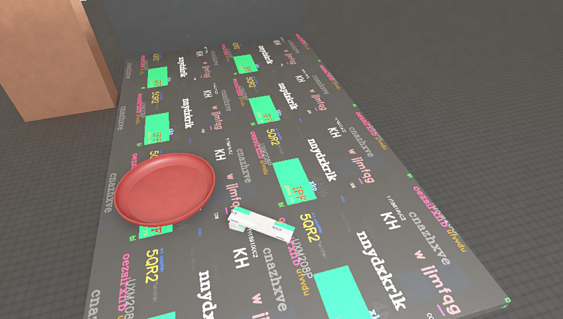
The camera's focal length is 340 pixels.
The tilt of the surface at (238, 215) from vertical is 81 deg.
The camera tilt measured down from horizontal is 42 deg.
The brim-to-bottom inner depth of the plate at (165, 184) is 27 millimetres.
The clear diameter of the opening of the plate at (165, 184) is 257 millimetres.
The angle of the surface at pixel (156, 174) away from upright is 90 deg.
